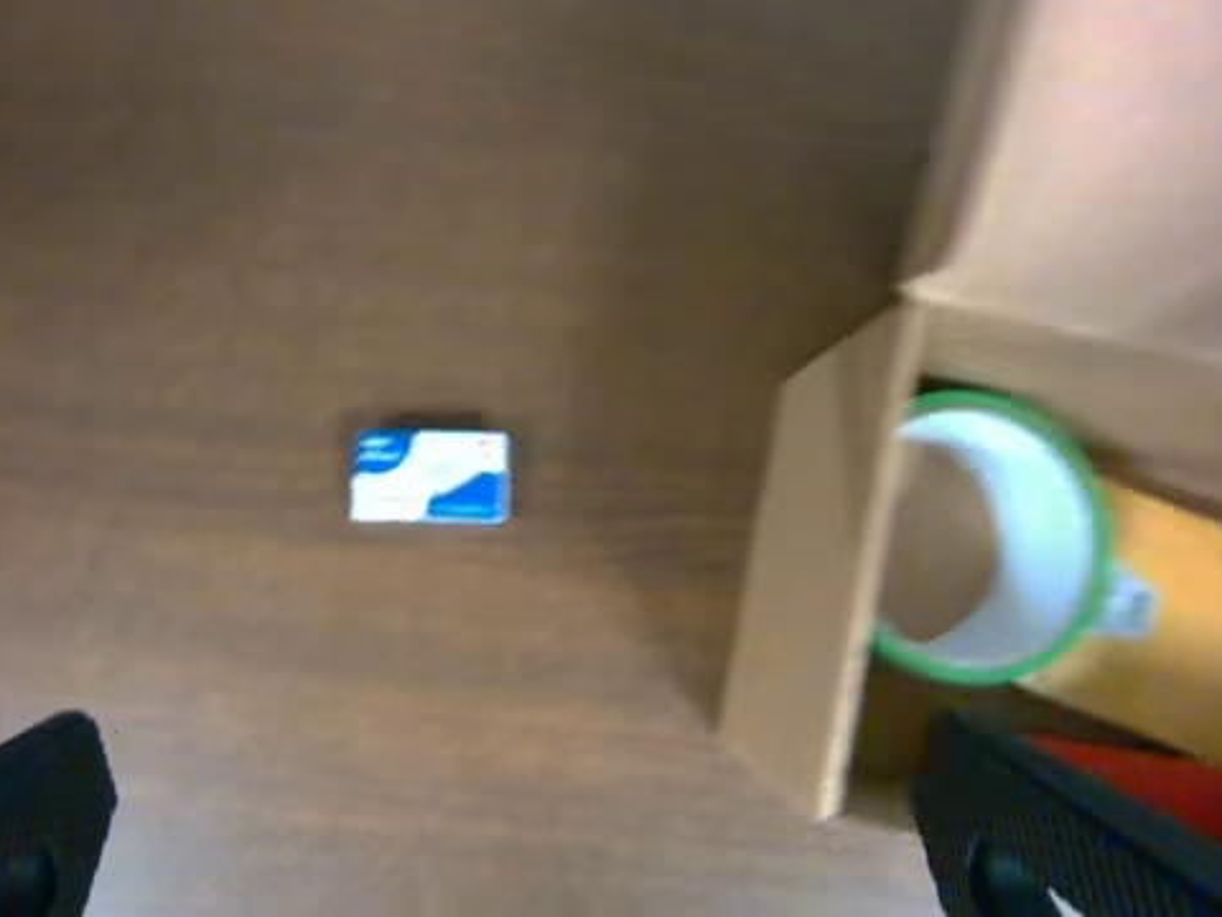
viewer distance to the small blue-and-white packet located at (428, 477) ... 29.0 cm
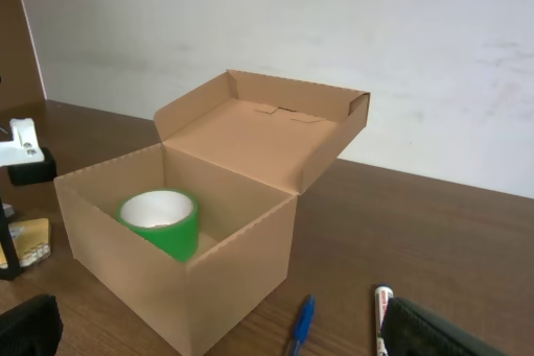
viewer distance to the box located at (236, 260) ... 26.1 cm
